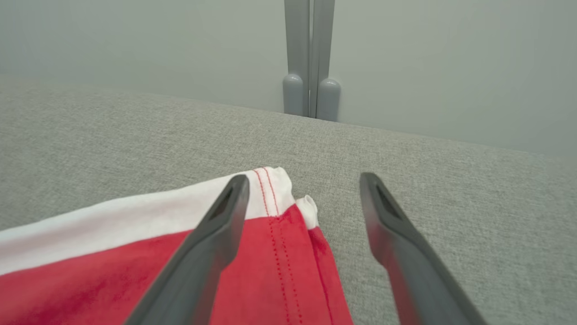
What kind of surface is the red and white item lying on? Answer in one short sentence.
It is lying on a flat grey surface with a speckled texture.
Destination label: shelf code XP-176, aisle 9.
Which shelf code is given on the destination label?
Shelf code XP-176
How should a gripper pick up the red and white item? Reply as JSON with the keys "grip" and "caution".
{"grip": "pinch a corner or folded edge between the fingers", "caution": "lift slowly because it is floppy and may drape or snag"}
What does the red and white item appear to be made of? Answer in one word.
Fabric
Please identify which of the grey post at (303, 37) and the spot at (73, 274) is nearest the camera.
spot at (73, 274)
